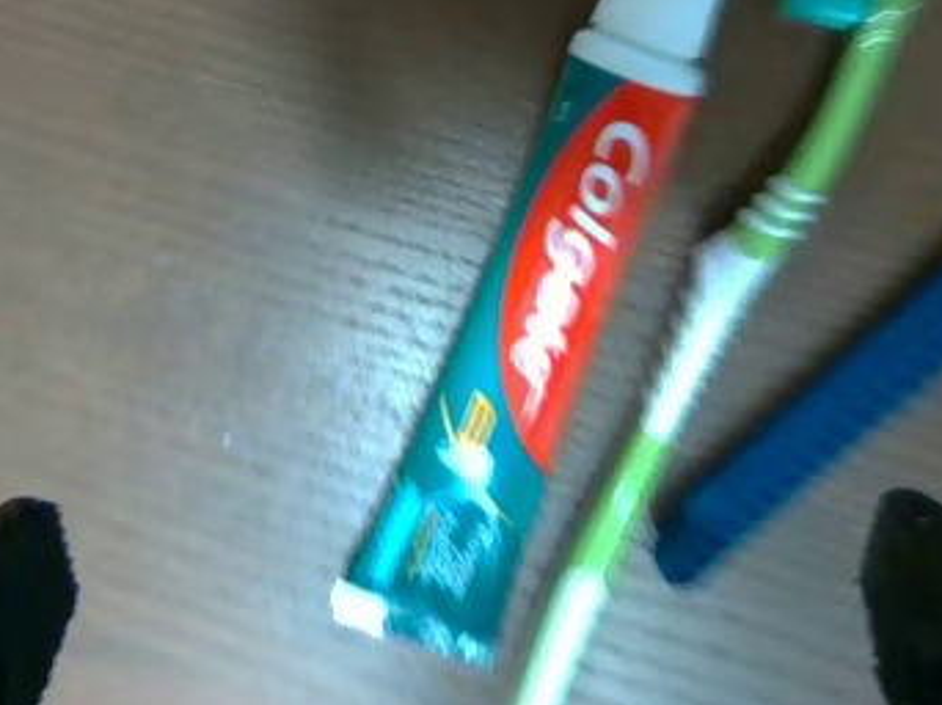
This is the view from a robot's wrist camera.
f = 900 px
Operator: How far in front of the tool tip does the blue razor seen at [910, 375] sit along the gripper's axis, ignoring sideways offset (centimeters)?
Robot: Approximately 6.0 cm.
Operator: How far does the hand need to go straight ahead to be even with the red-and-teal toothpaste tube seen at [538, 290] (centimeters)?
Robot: Approximately 5.8 cm.
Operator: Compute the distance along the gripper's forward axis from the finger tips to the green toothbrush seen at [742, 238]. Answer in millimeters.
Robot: Approximately 71 mm.
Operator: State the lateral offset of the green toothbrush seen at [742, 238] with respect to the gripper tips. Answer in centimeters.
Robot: Right 5.4 cm.
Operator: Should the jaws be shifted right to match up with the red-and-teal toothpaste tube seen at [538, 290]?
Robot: Yep.
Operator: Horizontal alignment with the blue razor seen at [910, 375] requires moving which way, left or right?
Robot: Right.
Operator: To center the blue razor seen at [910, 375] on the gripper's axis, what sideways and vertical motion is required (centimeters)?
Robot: Right 8.4 cm / down 2.1 cm.
